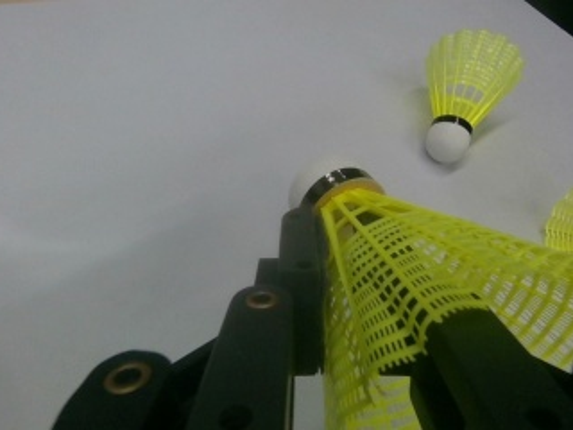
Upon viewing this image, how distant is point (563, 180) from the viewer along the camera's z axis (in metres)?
0.264

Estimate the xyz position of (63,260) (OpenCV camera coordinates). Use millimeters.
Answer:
(-98, 20, 173)

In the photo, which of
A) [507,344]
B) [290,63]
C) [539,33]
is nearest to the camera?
[507,344]

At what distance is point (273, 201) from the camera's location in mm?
211

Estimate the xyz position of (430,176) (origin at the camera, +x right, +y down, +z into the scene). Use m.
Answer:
(0.091, -0.024, 0.243)

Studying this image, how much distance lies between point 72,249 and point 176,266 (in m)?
0.046

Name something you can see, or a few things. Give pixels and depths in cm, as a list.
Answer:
- yellow shuttlecock (418,287): 7.2 cm

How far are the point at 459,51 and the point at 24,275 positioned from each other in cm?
27.0

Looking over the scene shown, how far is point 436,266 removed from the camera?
7.6 cm

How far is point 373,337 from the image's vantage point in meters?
0.073

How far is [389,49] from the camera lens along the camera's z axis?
0.316 m

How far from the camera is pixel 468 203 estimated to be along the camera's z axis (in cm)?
23.5

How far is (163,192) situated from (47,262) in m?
0.061

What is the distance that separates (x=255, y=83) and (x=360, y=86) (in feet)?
0.256

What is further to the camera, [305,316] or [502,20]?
[502,20]

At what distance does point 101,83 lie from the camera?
0.237 m

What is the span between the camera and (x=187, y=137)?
22.5 cm

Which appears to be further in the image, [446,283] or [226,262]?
[226,262]
